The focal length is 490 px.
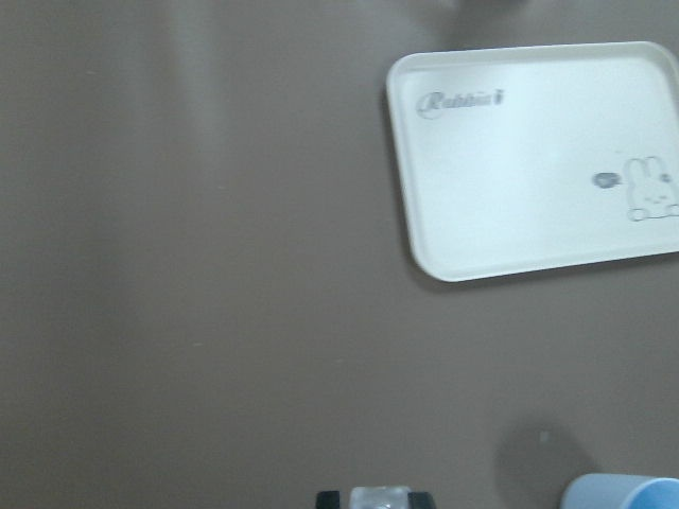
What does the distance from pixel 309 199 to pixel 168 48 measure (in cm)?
19.0

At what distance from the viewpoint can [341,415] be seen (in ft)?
1.27

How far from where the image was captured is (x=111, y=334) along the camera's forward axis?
379mm

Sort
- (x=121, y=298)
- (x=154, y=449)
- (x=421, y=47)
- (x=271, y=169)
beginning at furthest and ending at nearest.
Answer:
(x=421, y=47)
(x=271, y=169)
(x=121, y=298)
(x=154, y=449)

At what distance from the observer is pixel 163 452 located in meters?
0.36

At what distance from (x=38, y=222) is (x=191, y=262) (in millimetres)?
125

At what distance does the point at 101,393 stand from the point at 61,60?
0.946 feet

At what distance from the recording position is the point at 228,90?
1.450 feet

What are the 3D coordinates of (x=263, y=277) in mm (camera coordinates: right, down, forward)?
(-63, 16, 406)

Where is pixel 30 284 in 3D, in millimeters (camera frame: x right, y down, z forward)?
(-239, 21, 381)

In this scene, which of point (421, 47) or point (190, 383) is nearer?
point (190, 383)

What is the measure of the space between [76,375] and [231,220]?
167 mm

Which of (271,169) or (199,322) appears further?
(271,169)

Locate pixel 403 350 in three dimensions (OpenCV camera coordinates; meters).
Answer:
(0.052, 0.077, 0.406)

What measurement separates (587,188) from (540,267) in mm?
100

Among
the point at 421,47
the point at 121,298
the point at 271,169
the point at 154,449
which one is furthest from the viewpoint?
the point at 421,47

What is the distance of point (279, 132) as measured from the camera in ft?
1.44

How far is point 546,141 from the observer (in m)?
0.47

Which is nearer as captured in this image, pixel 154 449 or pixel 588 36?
pixel 154 449

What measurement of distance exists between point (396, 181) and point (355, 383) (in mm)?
179

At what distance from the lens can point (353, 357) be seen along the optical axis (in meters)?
0.40

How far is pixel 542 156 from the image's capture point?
466mm

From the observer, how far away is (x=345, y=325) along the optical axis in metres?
0.41
